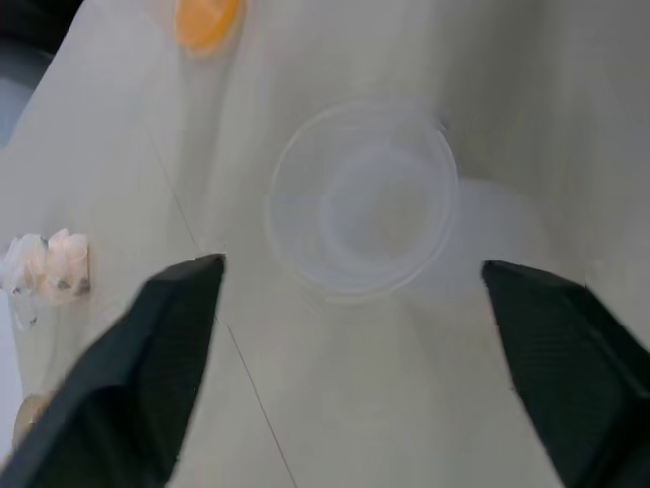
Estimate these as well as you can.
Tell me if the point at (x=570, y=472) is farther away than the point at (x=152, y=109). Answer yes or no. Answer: No.
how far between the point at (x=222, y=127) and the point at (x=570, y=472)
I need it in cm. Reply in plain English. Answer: Straight line: 34.3 centimetres.
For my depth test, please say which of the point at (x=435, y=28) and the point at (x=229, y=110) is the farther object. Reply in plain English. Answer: I think the point at (x=229, y=110).
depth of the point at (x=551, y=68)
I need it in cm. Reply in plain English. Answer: About 19.8 centimetres.
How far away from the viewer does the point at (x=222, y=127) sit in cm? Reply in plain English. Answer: 35.1 centimetres.
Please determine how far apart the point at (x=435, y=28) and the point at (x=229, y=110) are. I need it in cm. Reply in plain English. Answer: They're about 18.6 centimetres apart.
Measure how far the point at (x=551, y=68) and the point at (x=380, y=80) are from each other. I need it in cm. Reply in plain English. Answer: roughly 9.8 centimetres
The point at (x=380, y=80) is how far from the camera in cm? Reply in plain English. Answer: I'd estimate 25.5 centimetres.
